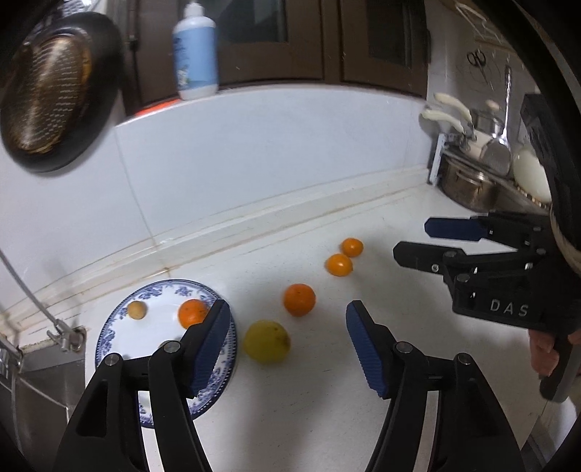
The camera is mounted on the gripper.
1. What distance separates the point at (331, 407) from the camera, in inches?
7.1 in
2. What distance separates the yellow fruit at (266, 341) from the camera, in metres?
0.203 m
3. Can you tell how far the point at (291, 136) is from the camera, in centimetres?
32.5 cm
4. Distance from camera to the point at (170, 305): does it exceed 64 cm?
no
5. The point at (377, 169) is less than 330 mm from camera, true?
no
